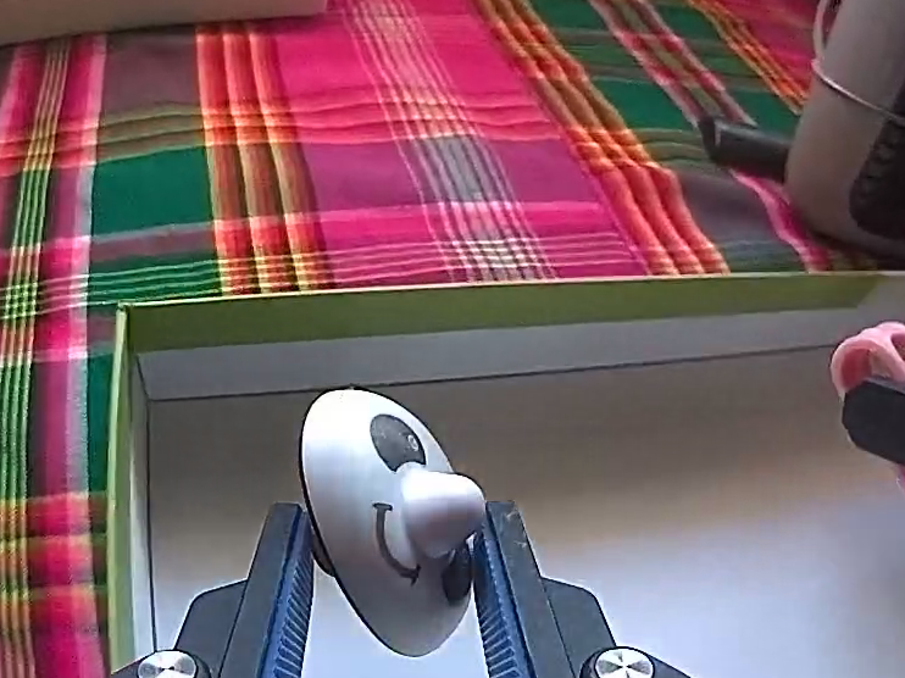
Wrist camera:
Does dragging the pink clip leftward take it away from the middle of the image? No
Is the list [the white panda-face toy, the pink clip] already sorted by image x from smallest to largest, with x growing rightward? Yes
